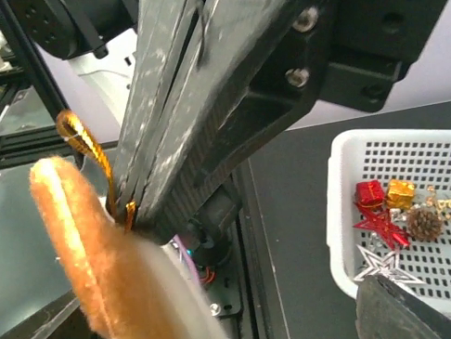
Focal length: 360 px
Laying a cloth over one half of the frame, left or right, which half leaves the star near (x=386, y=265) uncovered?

left

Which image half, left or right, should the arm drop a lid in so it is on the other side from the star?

left

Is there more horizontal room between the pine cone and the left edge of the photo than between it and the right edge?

yes

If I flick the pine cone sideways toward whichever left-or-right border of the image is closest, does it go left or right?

right

